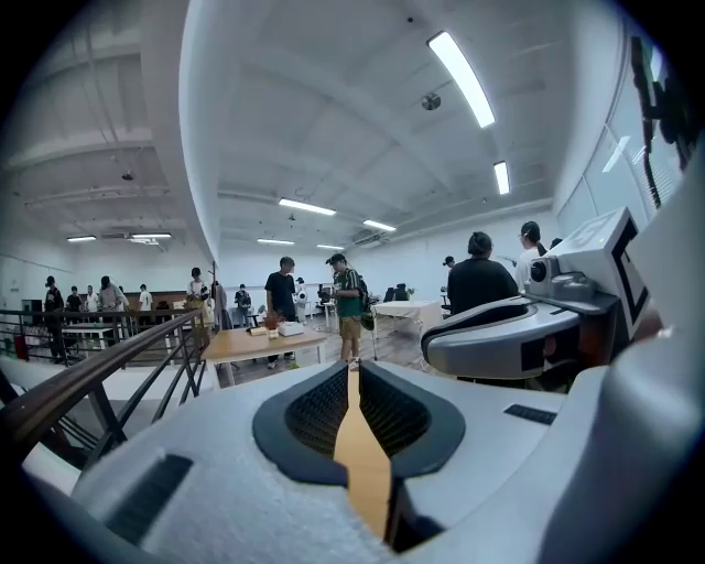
From the camera's point of view, how much farther is the spot at pixel (429, 153) than the spot at pixel (296, 138)?
[A] 2.3 metres [B] 0.9 metres [C] 0.6 metres [D] 1.5 metres
Answer: C
How far is the spot at pixel (256, 235) from me, looking through this camera?
[A] 5.3 metres [B] 2.7 metres [C] 10.2 metres [D] 1.4 metres
Answer: A
Tell me the distance from the viewpoint to the spot at pixel (239, 208).
[A] 2.6 metres [B] 5.4 metres [C] 3.7 metres [D] 7.9 metres
Answer: C
What depth does the camera see the spot at pixel (269, 327) at?
[A] 1.4 metres [B] 2.4 metres
Answer: A
